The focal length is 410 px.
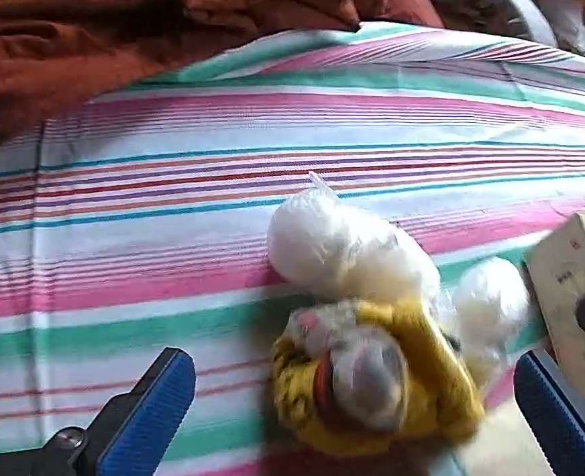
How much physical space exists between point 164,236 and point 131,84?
0.315 ft

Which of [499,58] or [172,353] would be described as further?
[499,58]

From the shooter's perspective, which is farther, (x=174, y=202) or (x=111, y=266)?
(x=174, y=202)

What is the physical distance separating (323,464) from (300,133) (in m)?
0.164

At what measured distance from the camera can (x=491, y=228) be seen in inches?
8.83

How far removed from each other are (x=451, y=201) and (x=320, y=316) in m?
0.128

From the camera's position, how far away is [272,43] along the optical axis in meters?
0.231

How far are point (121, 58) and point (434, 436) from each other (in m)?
0.225

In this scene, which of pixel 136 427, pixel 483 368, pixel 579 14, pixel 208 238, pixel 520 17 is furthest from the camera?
pixel 579 14

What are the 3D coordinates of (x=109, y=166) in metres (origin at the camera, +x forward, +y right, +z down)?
(0.184, -0.089, -0.034)

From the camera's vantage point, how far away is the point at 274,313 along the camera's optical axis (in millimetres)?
173

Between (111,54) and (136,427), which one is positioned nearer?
(136,427)

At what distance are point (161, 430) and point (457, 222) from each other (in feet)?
0.616

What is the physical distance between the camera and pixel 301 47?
0.243 m

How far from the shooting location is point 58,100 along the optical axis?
165mm

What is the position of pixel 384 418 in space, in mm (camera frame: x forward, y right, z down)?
(115, 26, 55)

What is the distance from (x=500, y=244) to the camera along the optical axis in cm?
22.1

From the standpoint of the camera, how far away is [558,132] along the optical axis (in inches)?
11.65

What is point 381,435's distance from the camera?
0.122 meters

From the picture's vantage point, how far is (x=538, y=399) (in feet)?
0.286

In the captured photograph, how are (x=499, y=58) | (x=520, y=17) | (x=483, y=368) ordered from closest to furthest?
(x=483, y=368) < (x=499, y=58) < (x=520, y=17)

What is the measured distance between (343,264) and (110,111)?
0.145 meters

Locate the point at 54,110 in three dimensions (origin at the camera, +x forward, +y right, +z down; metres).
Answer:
(0.165, -0.114, -0.058)
